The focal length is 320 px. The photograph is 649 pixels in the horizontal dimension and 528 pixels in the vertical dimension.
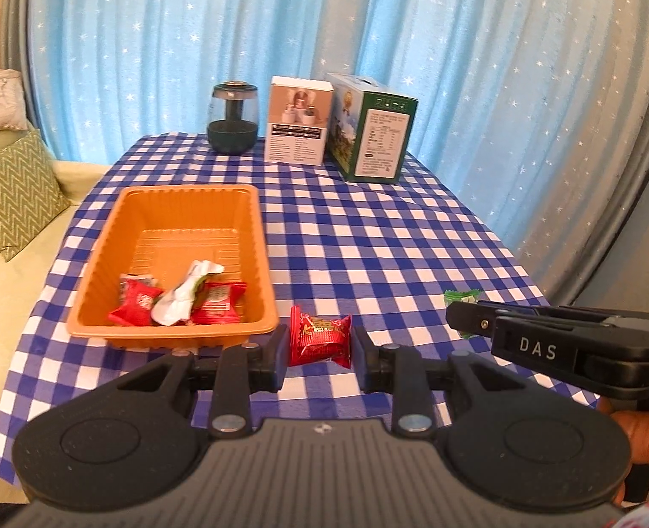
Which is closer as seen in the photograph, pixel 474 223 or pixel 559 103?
pixel 474 223

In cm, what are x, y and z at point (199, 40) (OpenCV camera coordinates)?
(-38.8, -68.9, 74.9)

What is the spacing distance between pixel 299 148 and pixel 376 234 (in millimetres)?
292

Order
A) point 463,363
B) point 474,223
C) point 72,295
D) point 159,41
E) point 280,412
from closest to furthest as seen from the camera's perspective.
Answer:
point 463,363
point 280,412
point 72,295
point 474,223
point 159,41

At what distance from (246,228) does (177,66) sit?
2.607ft

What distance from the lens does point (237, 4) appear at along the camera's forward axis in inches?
26.39

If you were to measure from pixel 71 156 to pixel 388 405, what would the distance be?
4.970 ft

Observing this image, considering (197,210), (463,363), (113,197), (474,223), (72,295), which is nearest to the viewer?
(463,363)

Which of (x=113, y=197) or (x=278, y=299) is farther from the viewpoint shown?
(x=113, y=197)

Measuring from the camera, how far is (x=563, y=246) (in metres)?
1.062

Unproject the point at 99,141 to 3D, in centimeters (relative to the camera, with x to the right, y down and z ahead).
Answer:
(-92.1, -49.3, 99.1)

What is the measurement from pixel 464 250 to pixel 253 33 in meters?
0.817

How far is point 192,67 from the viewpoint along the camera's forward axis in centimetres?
81.1

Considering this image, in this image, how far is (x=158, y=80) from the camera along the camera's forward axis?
2.749 ft

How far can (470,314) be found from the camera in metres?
0.184

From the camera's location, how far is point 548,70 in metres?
0.679

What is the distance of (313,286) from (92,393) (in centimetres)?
36.6

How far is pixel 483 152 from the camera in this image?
0.924 m

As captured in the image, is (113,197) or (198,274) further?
(113,197)

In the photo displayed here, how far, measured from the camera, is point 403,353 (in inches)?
3.80

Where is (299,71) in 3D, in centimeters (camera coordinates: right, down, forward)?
(-7.8, -60.1, 86.6)

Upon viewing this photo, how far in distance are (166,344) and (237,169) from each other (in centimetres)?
44.4

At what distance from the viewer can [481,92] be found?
79.5 cm
